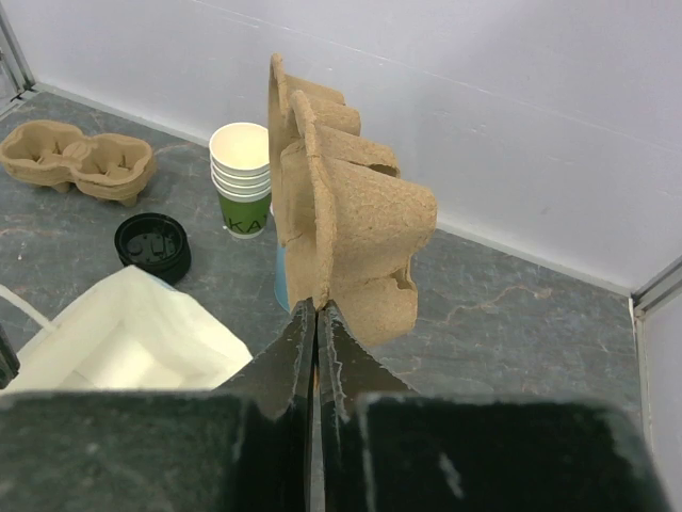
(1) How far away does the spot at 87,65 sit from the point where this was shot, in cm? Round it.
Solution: 80 cm
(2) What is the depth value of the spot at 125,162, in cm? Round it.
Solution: 71 cm
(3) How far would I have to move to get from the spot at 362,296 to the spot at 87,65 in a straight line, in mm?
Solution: 863 mm
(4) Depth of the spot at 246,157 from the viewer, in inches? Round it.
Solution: 23 in
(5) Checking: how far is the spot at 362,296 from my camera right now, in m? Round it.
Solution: 0.17 m
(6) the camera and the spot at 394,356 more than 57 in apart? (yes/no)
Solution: No
